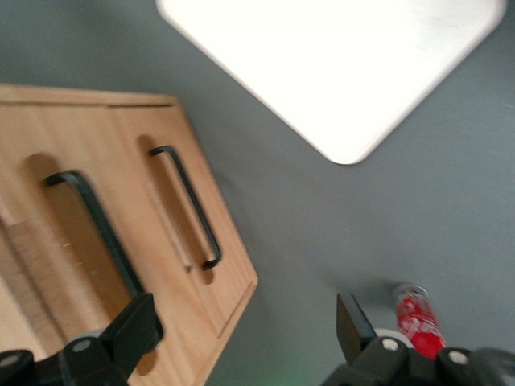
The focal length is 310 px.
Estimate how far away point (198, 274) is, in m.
0.40
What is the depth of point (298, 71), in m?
0.43
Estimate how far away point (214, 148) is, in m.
0.51
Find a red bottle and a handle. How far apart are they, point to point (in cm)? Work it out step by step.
Red bottle: pixel (417, 322), depth ≈ 40.3 cm
Handle: pixel (210, 264), depth ≈ 40.5 cm
Gap in the image plane ≈ 28.1 cm
Depth gap = 40.5 - 40.3 = 0.2 cm
Distance = sqrt(gap in the image plane^2 + depth gap^2) = sqrt(28.1^2 + 0.2^2) = 28.1 cm
